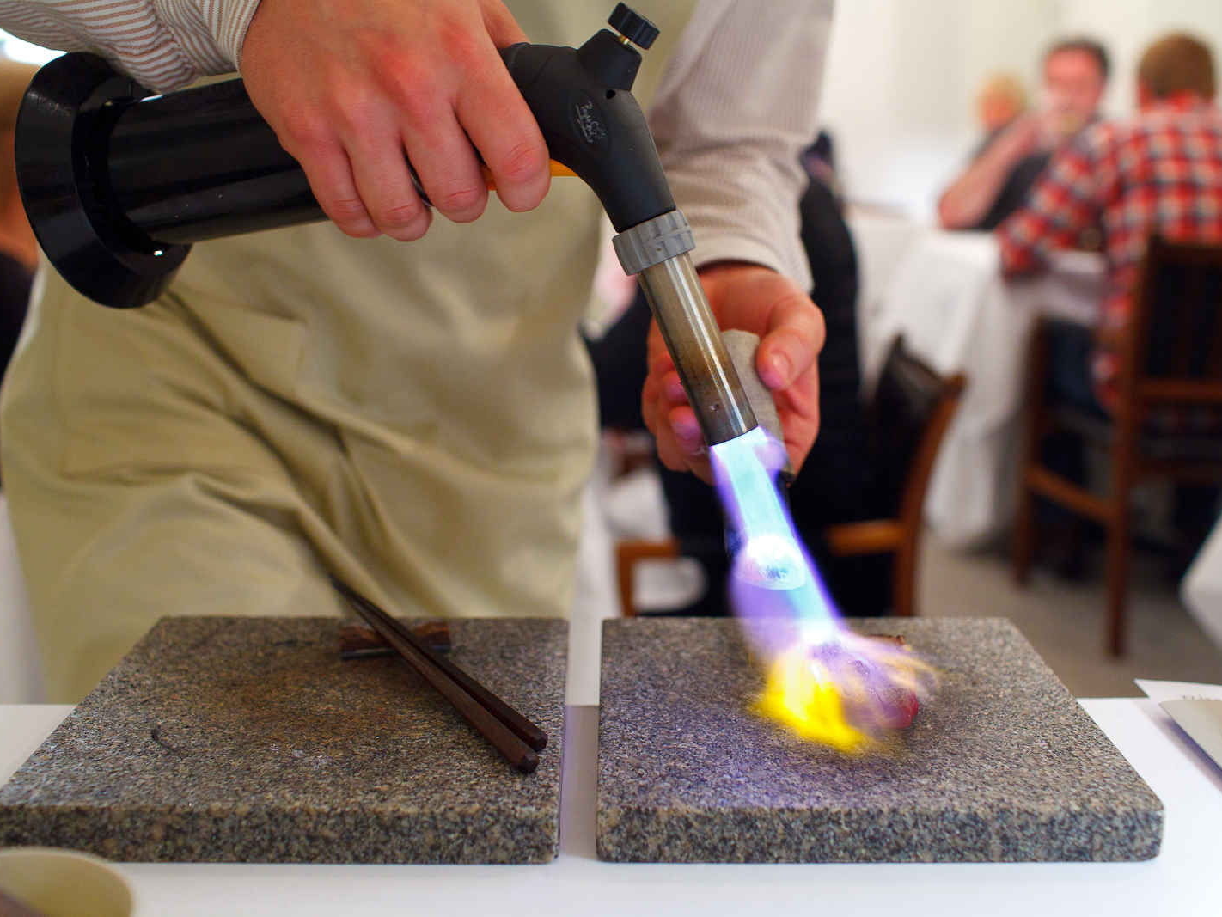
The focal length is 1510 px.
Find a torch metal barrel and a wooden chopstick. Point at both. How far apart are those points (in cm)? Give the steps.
Torch metal barrel: pixel (687, 323), depth: about 59.3 cm
Wooden chopstick: pixel (455, 687), depth: about 61.2 cm
Gap across the image: about 17.3 cm
Depth gap = 61.2 - 59.3 = 1.9 cm
Total distance = sqrt(gap across the image^2 + depth gap^2) = sqrt(17.3^2 + 1.9^2) = 17.4 cm
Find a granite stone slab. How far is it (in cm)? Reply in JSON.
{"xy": [293, 754], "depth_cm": 57.8}
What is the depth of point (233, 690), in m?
0.626
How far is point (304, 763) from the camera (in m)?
0.572
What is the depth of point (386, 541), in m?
0.858
